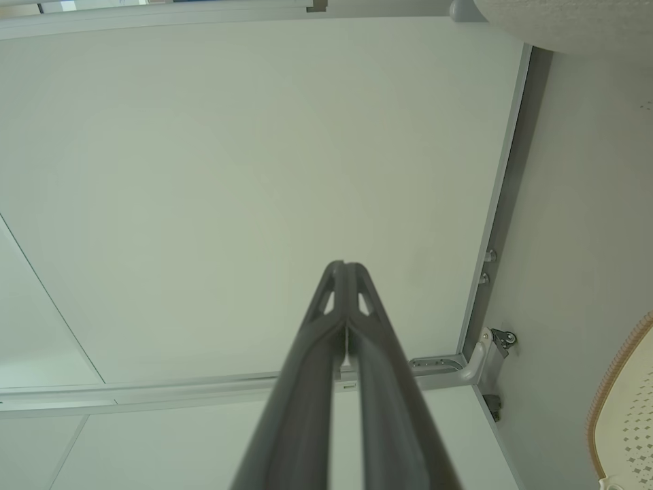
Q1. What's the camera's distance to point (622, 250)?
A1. 0.550 meters.

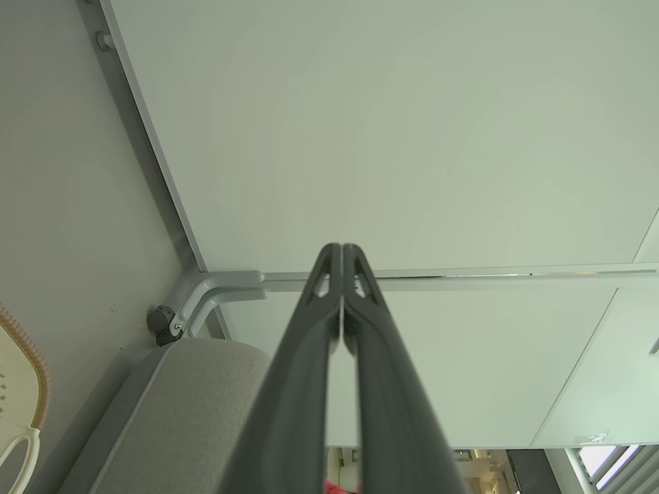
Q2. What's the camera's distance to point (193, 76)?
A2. 0.655 meters.

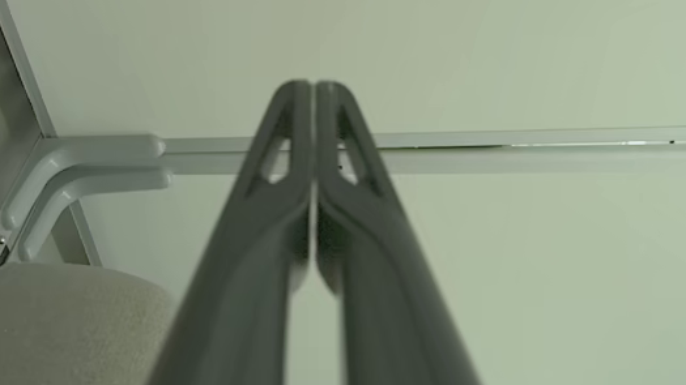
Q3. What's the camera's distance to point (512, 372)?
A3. 1.411 meters.

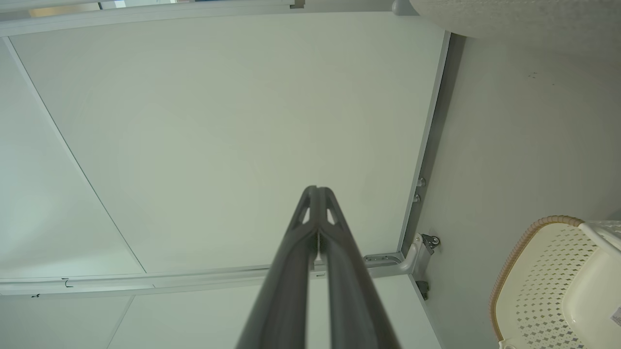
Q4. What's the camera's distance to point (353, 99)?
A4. 0.735 meters.

